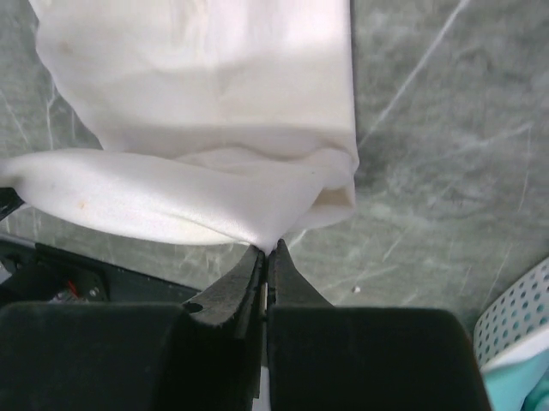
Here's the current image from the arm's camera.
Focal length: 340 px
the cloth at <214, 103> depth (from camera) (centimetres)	28.0
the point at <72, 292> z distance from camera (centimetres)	51.1
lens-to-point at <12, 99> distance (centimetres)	34.6
